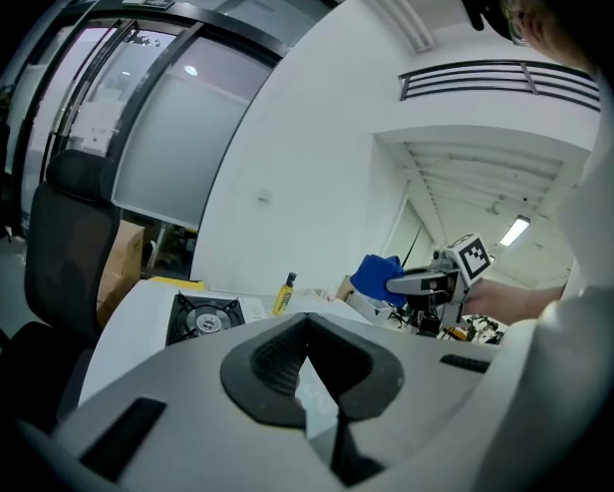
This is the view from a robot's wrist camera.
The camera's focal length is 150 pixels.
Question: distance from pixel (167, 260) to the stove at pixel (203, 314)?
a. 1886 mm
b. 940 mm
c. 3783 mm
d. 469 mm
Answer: a

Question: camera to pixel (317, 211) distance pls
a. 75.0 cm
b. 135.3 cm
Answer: b

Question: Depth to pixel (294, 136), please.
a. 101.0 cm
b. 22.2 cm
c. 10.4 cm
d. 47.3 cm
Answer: a

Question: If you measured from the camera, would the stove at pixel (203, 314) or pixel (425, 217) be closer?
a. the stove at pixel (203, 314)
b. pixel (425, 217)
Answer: a

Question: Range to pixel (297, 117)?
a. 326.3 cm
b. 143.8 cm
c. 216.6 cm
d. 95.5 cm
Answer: d

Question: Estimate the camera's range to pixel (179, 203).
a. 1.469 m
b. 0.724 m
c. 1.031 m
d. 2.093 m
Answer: c

